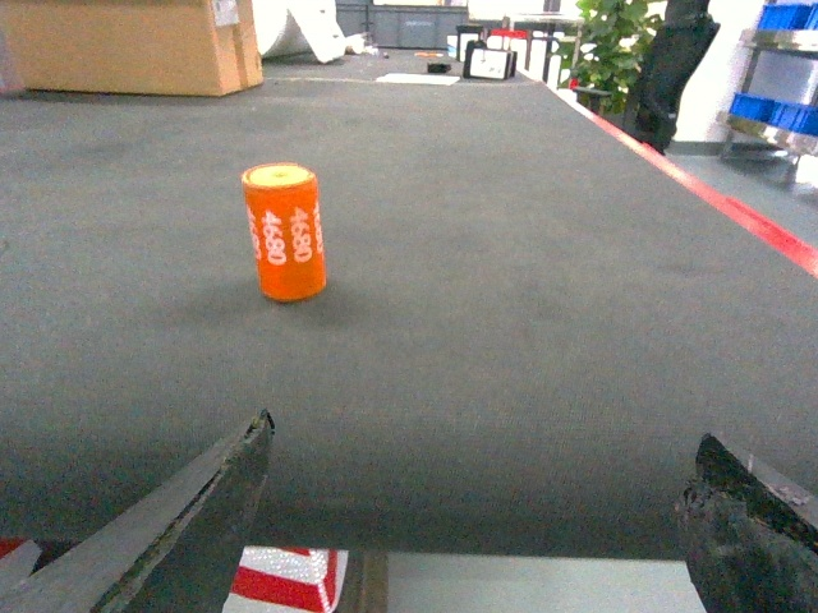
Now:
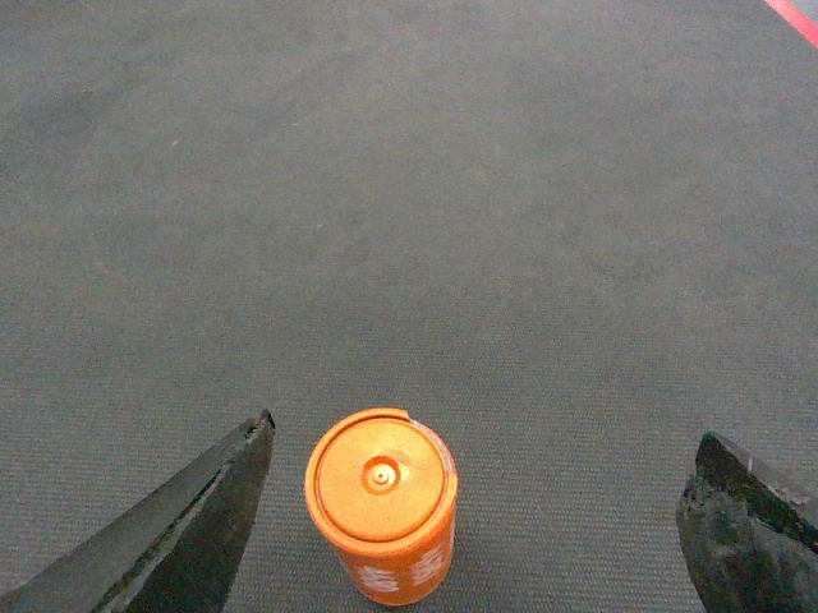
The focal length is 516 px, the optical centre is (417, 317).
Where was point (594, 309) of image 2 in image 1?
[438, 221]
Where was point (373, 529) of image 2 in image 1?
[270, 189]
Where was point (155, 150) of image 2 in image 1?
[166, 167]
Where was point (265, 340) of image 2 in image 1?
[228, 229]
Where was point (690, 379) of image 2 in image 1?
[486, 242]
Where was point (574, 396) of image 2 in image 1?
[414, 246]
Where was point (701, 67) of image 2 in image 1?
[546, 143]
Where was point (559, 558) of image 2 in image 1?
[386, 291]
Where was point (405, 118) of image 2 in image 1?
[340, 158]
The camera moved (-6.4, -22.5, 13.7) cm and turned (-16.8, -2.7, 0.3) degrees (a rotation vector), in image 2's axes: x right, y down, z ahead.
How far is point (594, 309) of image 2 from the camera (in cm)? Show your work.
Match in image 1: (438, 221)
Lens distortion: small
Without the rotation = (438, 221) rotated by (16.8, 2.7, -0.3) degrees = (465, 49)
Shift in y = 49 - 309 = -260 px
Pixels from centre = 49 - 317 = -268 px
Depth = (focal length * move down - pixels from centre * move ahead) / shift = (516 * (-22.5) - (-268) * 13.7) / (-260) = (-11610 - (-3671.6)) / (-260) = -7938.4 / (-260) = 30.5 cm
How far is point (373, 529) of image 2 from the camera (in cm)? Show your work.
Match in image 1: (270, 189)
Lens distortion: small
Without the rotation = (270, 189) rotated by (16.8, 2.7, -0.3) degrees = (278, 14)
Shift in y = 14 - 529 = -515 px
Pixels from centre = 14 - 317 = -303 px
Depth = (focal length * move down - pixels from centre * move ahead) / shift = (516 * (-22.5) - (-303) * 13.7) / (-515) = (-11610 - (-4151.1)) / (-515) = -7458.9 / (-515) = 14.5 cm
